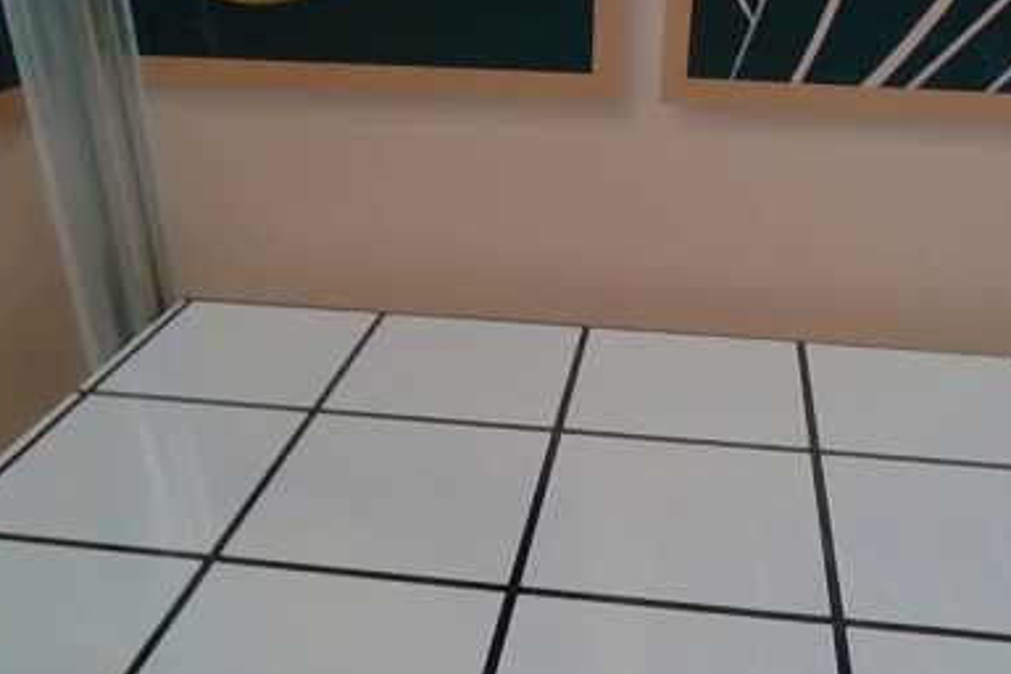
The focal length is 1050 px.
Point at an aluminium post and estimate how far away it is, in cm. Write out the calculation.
Pixel: (75, 67)
Endpoints: (23, 85), (138, 57)
Size in the image = sqrt((138 - 23)**2 + (85 - 57)**2) = 118 px
Actual size ~ 5.3 cm
Depth = focal length * actual size / size in the image = 1050 * 5.3 / 118 = 47.2 cm
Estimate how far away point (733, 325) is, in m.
0.503
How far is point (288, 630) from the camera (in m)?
0.308
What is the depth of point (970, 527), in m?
0.357
